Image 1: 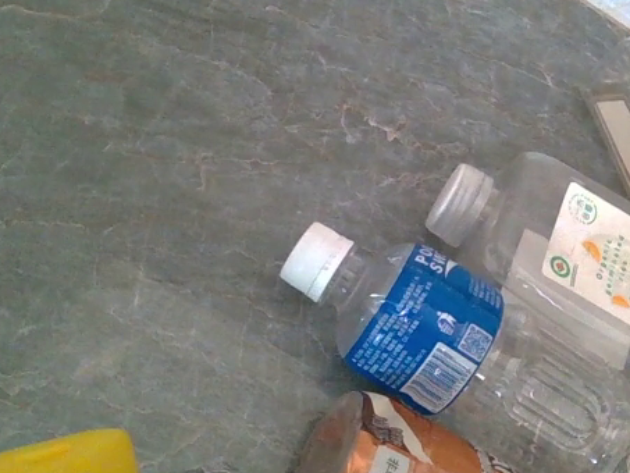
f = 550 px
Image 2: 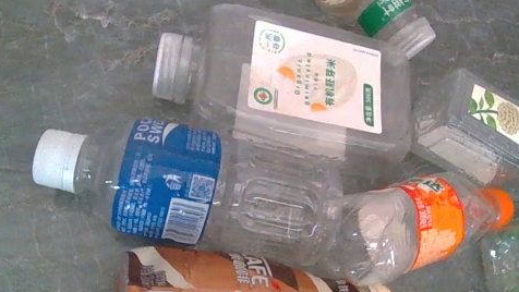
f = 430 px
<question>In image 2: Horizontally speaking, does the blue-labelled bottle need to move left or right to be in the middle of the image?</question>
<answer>right</answer>
